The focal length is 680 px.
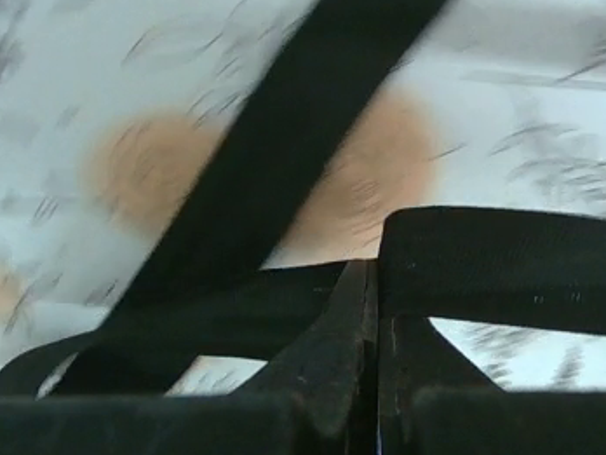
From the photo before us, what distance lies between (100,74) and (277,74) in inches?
1.56

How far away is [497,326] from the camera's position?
0.18 meters

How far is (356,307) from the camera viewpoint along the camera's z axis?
0.375 feet

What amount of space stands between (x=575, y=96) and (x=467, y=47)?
0.100ft

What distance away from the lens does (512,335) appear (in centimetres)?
18.2

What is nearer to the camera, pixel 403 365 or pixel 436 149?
pixel 403 365

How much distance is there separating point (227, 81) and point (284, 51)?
0.049 feet

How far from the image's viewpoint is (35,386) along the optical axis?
7.08 inches

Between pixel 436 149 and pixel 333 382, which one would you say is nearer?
pixel 333 382

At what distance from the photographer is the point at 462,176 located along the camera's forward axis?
0.550ft

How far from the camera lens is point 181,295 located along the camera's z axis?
0.571 ft

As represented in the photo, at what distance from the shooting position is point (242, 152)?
16.4 cm

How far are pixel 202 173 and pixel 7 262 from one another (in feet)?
0.17

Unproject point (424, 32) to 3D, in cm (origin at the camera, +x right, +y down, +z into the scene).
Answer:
(2.8, -4.6, 15.6)

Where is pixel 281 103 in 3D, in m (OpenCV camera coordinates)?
(-0.005, -0.029, 0.160)

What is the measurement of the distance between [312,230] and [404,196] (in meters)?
0.03

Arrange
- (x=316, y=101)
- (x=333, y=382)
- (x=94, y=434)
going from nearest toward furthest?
(x=94, y=434) → (x=333, y=382) → (x=316, y=101)

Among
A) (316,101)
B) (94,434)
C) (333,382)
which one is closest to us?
(94,434)

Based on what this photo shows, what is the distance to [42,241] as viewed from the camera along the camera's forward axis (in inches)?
6.66

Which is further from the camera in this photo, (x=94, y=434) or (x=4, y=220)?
(x=4, y=220)

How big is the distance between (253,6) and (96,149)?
49 mm

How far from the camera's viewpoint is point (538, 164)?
16.7cm

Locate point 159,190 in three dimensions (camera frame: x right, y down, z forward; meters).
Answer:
(-0.034, -0.009, 0.166)
